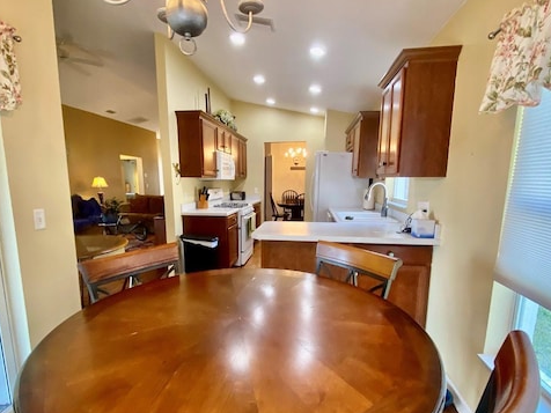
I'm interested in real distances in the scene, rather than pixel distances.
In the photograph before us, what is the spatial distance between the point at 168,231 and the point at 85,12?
8.12 feet

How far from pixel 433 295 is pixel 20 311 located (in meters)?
2.80

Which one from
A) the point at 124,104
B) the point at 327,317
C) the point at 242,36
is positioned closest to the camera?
the point at 327,317

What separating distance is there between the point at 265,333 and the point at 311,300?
0.36 meters

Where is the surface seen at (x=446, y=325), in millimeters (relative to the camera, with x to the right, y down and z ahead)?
(1165, 827, 2108)

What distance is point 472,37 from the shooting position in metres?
2.02

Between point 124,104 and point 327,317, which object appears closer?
point 327,317

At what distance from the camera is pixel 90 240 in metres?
3.51

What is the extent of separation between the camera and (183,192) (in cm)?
424

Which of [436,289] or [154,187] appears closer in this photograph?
[436,289]

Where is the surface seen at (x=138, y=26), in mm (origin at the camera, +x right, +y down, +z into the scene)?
(-1498, -1937, 3480)

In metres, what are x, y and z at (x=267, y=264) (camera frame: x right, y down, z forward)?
(-0.07, 0.48, 2.49)

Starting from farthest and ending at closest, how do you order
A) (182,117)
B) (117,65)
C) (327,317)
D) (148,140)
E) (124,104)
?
1. (148,140)
2. (124,104)
3. (117,65)
4. (182,117)
5. (327,317)

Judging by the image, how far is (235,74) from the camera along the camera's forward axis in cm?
476

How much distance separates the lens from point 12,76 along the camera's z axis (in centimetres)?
171

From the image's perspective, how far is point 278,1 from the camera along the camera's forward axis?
2.48m

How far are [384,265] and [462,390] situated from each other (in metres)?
1.07

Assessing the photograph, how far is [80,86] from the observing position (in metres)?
5.55

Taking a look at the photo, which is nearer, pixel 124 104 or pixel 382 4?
pixel 382 4

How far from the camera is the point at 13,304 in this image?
1.79 m

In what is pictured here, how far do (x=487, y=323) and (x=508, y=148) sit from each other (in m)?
0.91

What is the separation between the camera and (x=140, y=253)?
5.48 feet

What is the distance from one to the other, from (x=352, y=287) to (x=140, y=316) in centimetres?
95
